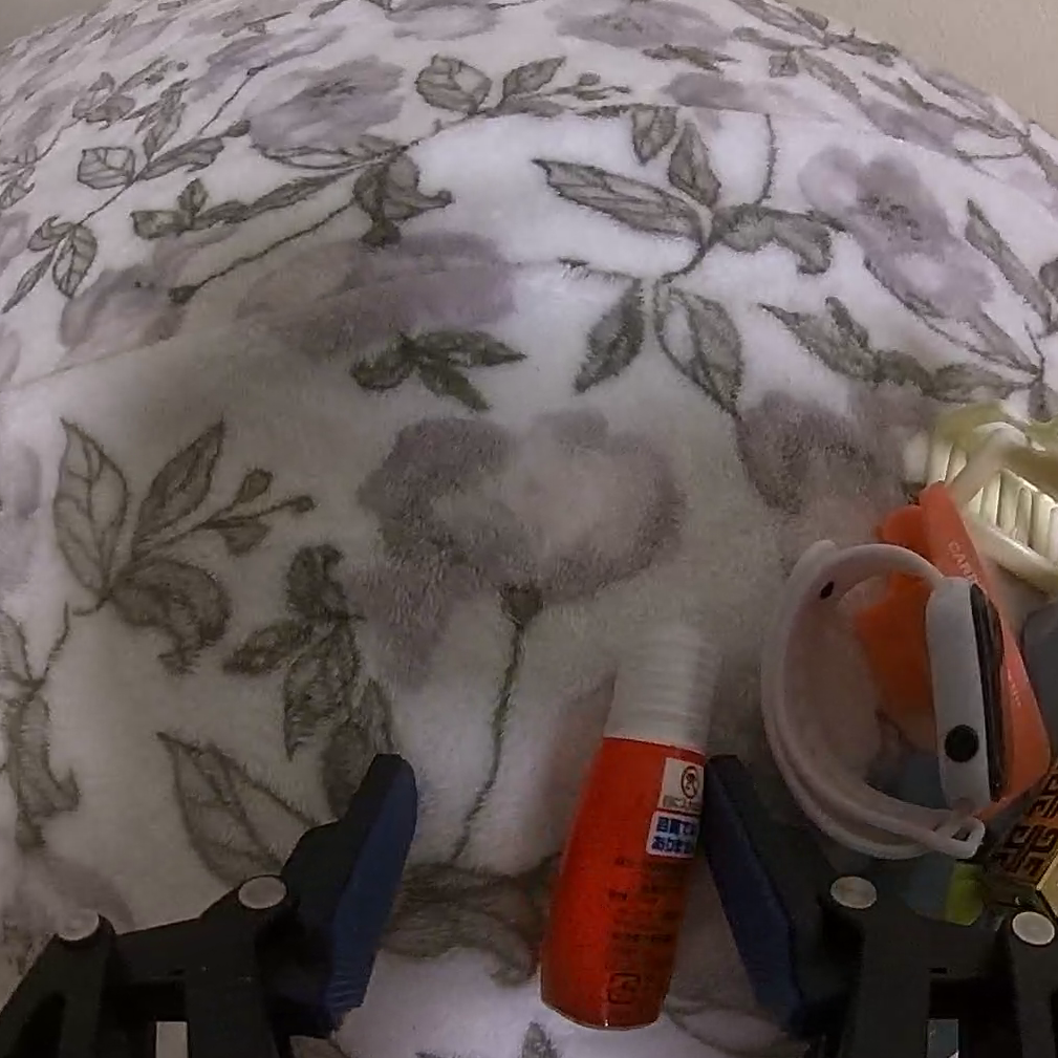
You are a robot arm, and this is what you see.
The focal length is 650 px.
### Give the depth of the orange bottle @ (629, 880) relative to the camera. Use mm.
101 mm

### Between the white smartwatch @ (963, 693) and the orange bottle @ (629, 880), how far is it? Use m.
0.062 m

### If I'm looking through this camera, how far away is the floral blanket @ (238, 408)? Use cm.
13.9 cm

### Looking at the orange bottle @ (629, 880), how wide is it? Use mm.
22 mm

